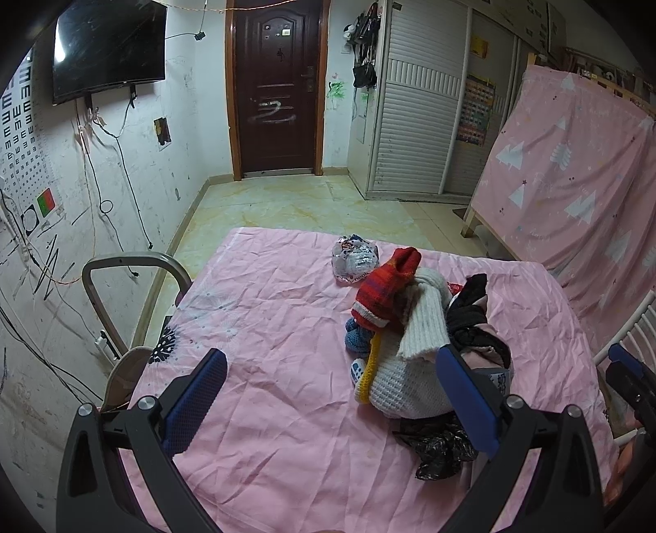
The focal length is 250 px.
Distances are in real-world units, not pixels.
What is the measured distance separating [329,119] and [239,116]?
879 millimetres

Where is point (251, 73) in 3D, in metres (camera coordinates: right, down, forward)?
(-0.711, -1.887, 1.648)

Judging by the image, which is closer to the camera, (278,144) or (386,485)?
(386,485)

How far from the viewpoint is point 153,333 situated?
1.050 metres

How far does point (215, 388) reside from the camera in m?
0.097

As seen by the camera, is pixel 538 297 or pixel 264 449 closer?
pixel 264 449

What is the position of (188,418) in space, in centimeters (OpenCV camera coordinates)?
(-5.1, 5.0, 7.1)

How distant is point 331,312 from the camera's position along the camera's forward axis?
0.272 metres

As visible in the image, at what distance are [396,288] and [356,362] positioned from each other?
7.9cm

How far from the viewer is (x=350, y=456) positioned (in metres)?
0.163

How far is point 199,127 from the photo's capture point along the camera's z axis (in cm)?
185.8

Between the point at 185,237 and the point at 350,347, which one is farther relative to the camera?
the point at 185,237

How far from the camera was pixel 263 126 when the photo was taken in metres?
2.060

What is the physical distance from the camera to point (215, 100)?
5.647 feet

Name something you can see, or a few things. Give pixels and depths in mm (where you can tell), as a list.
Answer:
- door [275,86]: 1797 mm
- crumpled black plastic bag [439,449]: 137 mm
- pink-covered table [267,328]: 249 mm
- clear printed plastic bag [355,258]
- grey chair [123,295]: 876 mm

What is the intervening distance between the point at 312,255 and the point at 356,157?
2.124 m

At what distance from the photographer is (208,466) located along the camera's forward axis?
0.143 m

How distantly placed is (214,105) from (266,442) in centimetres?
257.0
